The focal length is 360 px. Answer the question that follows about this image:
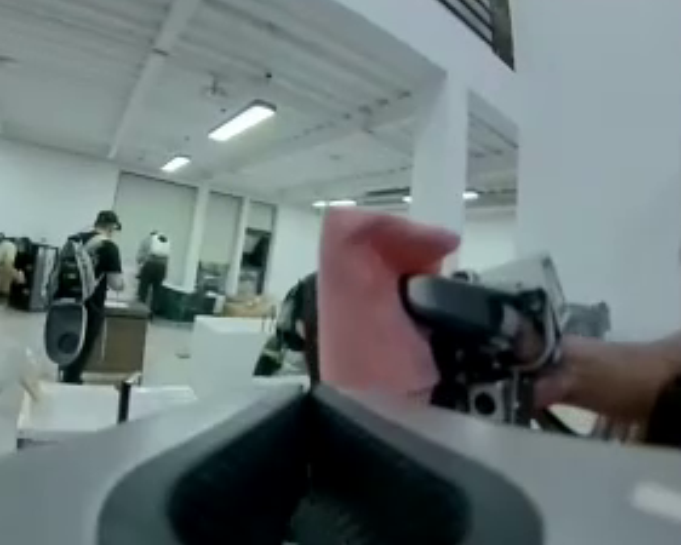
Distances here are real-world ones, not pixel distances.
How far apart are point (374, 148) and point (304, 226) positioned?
2.765 m

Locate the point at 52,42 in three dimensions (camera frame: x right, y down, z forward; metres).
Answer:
(-2.417, -1.855, 2.108)

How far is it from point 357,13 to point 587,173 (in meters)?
1.925

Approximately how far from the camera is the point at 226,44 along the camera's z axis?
2271 mm

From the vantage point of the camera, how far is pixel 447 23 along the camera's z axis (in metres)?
1.988

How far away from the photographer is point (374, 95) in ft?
9.825

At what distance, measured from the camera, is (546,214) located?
2.506m

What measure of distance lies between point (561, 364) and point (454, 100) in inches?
86.91

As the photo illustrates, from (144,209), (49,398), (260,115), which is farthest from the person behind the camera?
(144,209)

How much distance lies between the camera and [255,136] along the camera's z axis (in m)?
4.360

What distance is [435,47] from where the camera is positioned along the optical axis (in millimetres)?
1924

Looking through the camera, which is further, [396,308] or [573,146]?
[573,146]

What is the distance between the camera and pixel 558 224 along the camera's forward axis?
2444 mm

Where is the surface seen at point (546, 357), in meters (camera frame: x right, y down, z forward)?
(0.152, 0.066, 0.259)

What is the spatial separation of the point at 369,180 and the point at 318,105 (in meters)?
2.407

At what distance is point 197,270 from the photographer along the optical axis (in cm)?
623.6

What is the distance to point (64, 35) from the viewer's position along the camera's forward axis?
6.622ft

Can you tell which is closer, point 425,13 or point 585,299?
point 425,13

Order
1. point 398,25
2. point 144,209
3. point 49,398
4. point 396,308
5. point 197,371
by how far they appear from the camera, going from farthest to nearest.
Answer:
point 144,209
point 197,371
point 398,25
point 49,398
point 396,308

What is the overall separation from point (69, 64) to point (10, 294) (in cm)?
399.7

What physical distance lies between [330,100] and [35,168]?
17.175 ft

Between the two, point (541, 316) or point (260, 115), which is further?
point (260, 115)

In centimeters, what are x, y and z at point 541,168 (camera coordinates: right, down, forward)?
(153.5, -73.8, 253.1)
